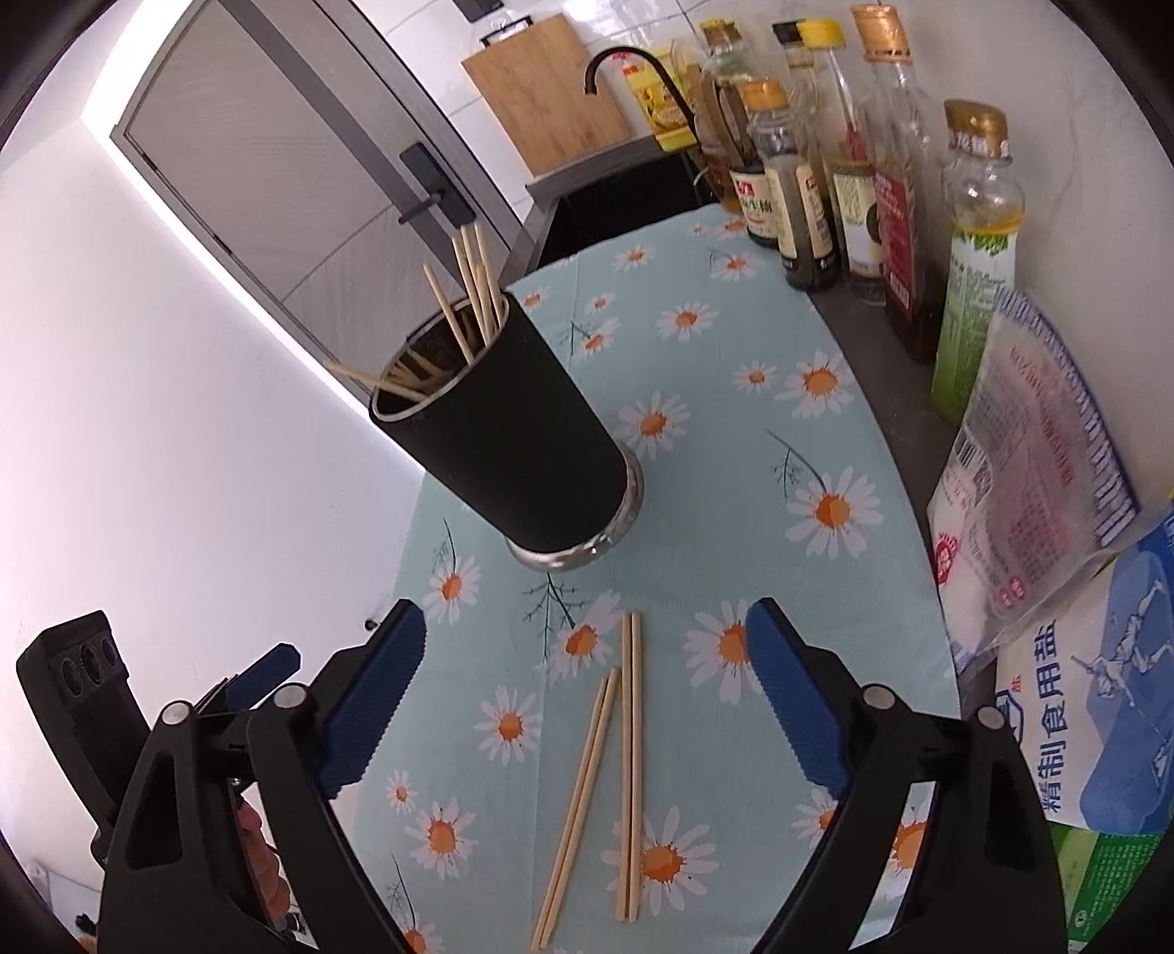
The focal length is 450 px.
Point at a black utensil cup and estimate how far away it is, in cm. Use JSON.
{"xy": [507, 435], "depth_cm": 23.3}
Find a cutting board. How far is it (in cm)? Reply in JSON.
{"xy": [540, 133], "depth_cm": 79.3}
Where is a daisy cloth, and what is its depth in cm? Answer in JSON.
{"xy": [706, 365], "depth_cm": 36.1}
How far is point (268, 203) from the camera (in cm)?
89.9
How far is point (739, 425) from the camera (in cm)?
31.3
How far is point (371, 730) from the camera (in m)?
0.078
